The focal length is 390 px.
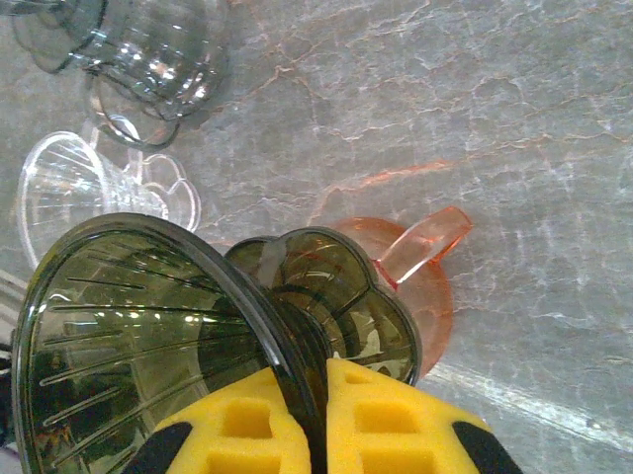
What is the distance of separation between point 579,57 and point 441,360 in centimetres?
17.4

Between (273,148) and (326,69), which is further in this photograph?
(273,148)

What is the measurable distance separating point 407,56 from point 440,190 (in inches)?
3.21

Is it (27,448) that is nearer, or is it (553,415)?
(27,448)

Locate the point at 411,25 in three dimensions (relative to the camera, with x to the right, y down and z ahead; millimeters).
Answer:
(54, -122, 225)

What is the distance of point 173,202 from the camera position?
12.43 inches

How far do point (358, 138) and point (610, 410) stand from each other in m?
0.196

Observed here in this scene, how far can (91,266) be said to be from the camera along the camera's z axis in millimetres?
113

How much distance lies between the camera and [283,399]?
0.232 ft

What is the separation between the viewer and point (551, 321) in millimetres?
198

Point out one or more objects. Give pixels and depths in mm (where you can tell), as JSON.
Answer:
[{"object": "olive-green dripper", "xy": [130, 326], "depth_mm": 130}, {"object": "clear dripper", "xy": [94, 193]}, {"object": "pink cup", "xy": [428, 286], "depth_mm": 221}]

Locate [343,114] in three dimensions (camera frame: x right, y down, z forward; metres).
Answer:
(0.015, -0.077, 0.247)

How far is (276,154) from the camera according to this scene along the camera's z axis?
0.892ft

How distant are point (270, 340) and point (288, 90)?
0.229m

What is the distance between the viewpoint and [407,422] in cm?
6.8

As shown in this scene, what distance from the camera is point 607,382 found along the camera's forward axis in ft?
0.615

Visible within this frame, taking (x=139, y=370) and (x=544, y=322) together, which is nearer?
(x=139, y=370)

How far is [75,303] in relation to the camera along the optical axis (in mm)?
118
